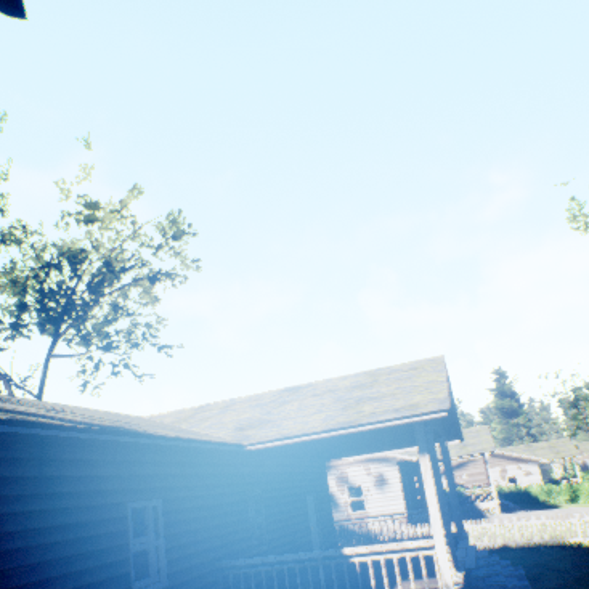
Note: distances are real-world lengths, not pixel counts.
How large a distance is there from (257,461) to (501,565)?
26.2 feet

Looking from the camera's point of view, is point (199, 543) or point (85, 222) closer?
point (199, 543)

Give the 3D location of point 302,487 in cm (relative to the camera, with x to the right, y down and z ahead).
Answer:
(28, 686, 1715)

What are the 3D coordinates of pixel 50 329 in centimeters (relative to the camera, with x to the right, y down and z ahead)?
(-1466, 242, 3106)

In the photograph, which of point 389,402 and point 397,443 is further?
point 397,443

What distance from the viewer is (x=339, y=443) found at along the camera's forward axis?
45.3ft

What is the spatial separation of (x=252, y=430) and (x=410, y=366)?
5.56 metres

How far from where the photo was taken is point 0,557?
6054mm

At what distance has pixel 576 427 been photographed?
62779mm

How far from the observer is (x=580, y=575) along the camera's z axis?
13309 mm

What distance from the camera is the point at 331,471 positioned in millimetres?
28307

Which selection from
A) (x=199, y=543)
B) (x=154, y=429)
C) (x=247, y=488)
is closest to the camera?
(x=154, y=429)

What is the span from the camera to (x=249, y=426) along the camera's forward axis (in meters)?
12.3

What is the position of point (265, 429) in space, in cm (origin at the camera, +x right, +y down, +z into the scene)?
(-67, 320, 1152)

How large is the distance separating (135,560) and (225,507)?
2.38 metres

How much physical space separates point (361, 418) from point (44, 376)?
2512 centimetres

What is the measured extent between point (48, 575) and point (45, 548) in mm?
374

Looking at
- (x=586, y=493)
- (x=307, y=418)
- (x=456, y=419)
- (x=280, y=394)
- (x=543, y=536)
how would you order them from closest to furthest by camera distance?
(x=307, y=418), (x=280, y=394), (x=456, y=419), (x=543, y=536), (x=586, y=493)

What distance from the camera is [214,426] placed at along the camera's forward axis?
13378 millimetres

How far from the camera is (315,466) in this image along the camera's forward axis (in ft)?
62.7

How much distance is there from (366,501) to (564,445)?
139 ft

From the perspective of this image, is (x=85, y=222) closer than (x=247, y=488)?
No

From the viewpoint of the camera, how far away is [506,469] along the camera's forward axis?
158 ft
